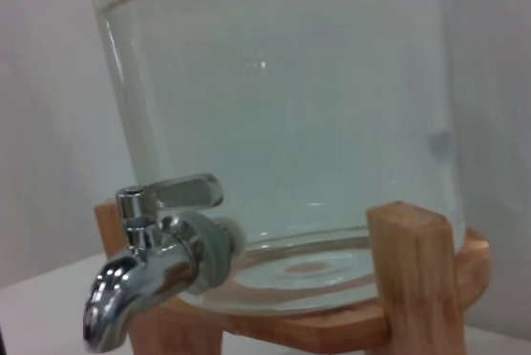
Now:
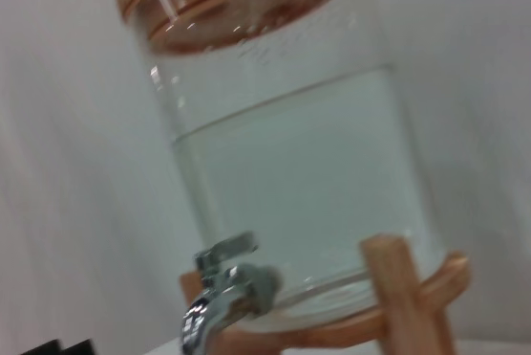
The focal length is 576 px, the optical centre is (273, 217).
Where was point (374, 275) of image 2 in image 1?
[386, 260]
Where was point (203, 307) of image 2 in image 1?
[125, 273]
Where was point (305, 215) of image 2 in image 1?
[294, 156]
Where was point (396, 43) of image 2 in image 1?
out of view
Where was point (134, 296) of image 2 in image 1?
[48, 201]
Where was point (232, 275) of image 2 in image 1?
[173, 225]
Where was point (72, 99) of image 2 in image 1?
out of view
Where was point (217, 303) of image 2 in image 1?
[147, 269]
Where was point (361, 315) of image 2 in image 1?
[353, 310]
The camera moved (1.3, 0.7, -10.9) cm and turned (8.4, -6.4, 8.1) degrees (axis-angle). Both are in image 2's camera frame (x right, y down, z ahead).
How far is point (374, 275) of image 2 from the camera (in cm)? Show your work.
Same point in image 1: (386, 260)
Lens distortion: small
Corrected for the turn = (386, 260) rotated by (-8.4, 6.4, -8.1) degrees = (469, 327)
Parallax in x = 469 − 374 = 95 px
Pixels from centre = 469 − 273 = 196 px
Depth = (focal length × move right − pixels from centre × move ahead) / parallax = (576 × 1.3 − 196 × (-10.9)) / 95 = (748.8 − (-2136.4)) / 95 = 2885.2 / 95 = 30.4 cm
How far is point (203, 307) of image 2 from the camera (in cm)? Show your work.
Same point in image 1: (125, 273)
Lens distortion: small
Corrected for the turn = (125, 273) rotated by (-8.4, 6.4, -8.1) degrees = (204, 374)
Parallax in y = 374 − 307 = 67 px
Pixels from centre = 374 − 217 = 157 px
Depth = (focal length × move down − pixels from centre × move ahead) / parallax = (576 × 0.7 − 157 × (-10.9)) / 67 = (403.2 − (-1711.3)) / 67 = 2114.5 / 67 = 31.6 cm
